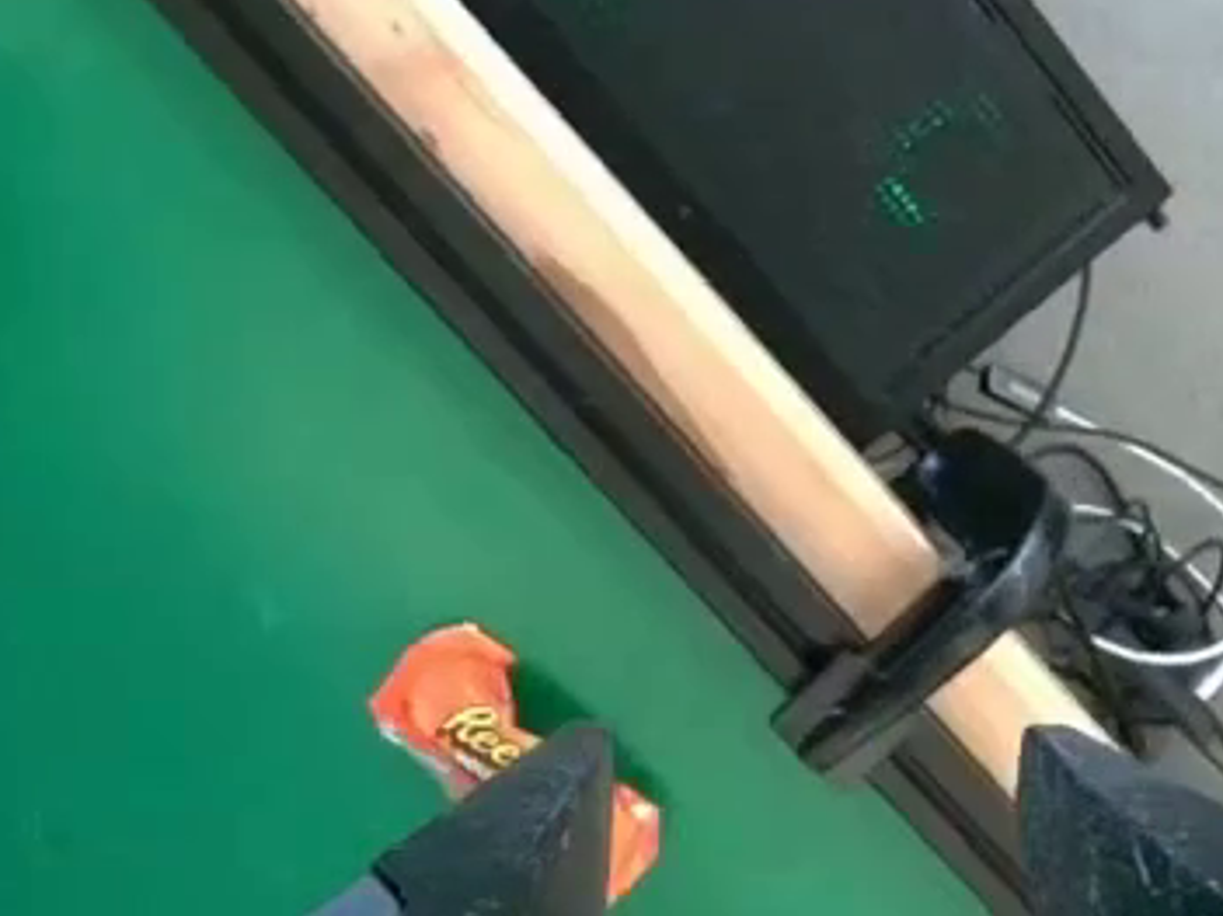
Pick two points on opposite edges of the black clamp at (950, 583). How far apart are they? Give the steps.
Actual size ≈ 8.7 cm
Edges: (847, 778), (1017, 458)
Apparent size = √((1017 - 847)² + (778 - 458)²) = 362 px
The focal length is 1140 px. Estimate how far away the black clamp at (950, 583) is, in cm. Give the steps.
Distance from the camera = focal length × actual size / apparent size = 1140 × 8.7 / 362 = 27.4 cm
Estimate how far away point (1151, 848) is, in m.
0.079
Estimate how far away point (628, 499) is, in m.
0.254
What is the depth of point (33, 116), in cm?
25.3
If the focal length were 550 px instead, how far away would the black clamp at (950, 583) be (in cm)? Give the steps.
Distance from the camera = focal length × actual size / apparent size = 550 × 8.7 / 362 = 13.2 cm
